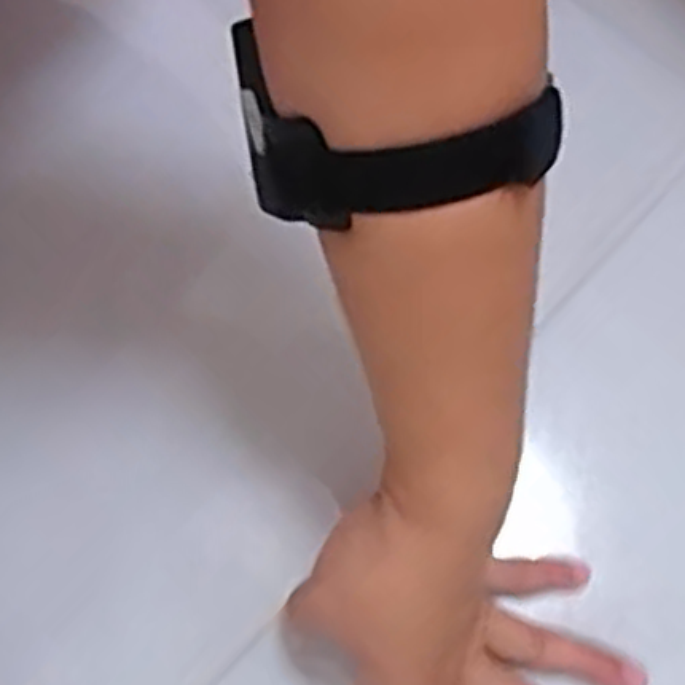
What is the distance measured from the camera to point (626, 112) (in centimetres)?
56.5

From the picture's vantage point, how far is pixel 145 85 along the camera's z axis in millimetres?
705

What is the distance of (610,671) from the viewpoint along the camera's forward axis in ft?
1.371

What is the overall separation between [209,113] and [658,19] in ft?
1.010

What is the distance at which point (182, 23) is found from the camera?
697 millimetres

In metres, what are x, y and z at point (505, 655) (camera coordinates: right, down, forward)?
(0.064, 0.121, 0.413)

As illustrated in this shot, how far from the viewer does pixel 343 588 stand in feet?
1.198

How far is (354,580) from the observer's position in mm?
363

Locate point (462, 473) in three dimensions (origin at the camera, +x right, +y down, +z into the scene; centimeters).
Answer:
(3.7, 4.0, 32.0)

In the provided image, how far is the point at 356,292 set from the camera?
31.7 centimetres

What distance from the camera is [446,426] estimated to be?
0.310 metres

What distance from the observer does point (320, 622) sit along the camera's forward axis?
37.7 centimetres

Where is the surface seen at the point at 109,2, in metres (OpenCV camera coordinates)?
(-0.160, -0.234, 0.704)
